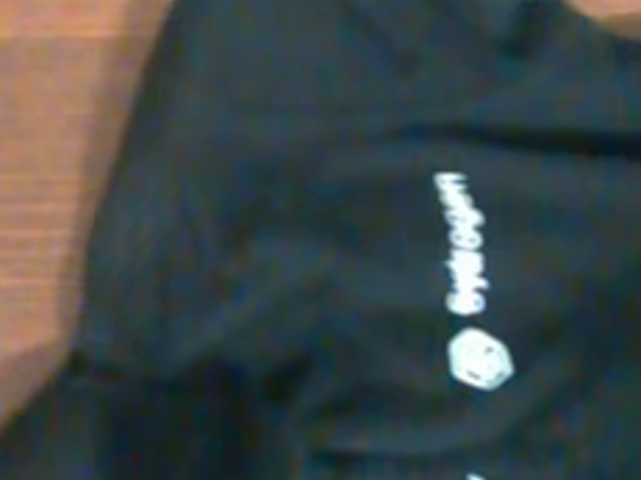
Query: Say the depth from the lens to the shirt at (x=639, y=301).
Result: About 38.4 cm
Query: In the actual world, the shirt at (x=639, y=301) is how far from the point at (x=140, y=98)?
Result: About 22.6 cm
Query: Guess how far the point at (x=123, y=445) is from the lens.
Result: About 35.2 cm
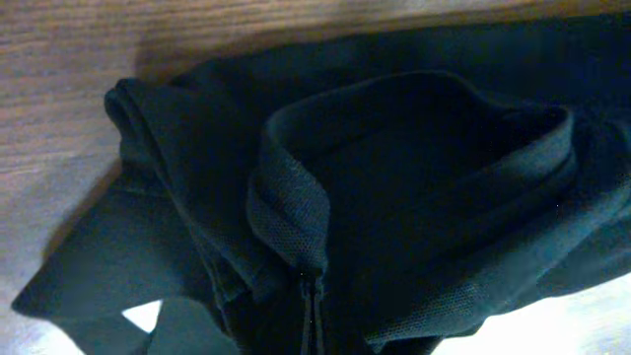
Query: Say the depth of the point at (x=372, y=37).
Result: About 14.0 cm
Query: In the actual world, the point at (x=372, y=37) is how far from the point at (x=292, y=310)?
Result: About 11.8 cm
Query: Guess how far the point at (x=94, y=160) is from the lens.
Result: About 13.8 cm
